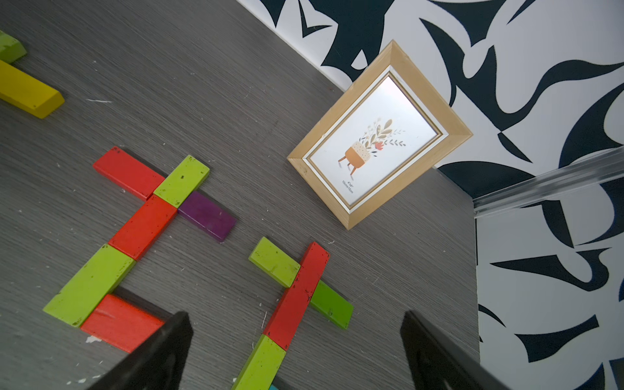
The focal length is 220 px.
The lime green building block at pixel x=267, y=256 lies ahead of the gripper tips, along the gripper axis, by 14.3 centimetres.
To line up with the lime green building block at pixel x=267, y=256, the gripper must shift left.
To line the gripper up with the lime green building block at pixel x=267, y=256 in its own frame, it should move 4.1 centimetres left and 9.0 centimetres down.
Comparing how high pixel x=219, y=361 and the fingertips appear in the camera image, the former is lower.
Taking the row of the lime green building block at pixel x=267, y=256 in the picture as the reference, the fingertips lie below it.
